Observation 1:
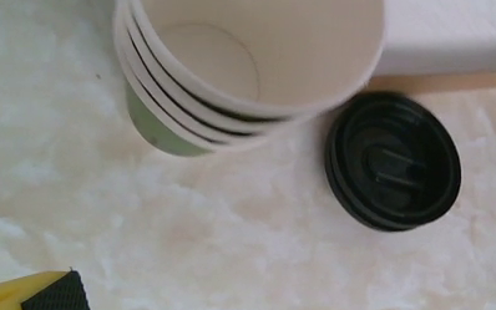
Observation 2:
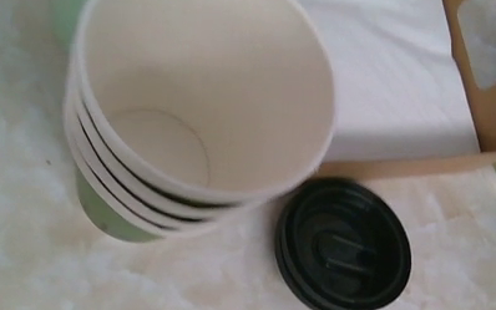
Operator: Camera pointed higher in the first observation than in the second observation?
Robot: no
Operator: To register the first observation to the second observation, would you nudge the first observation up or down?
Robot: down
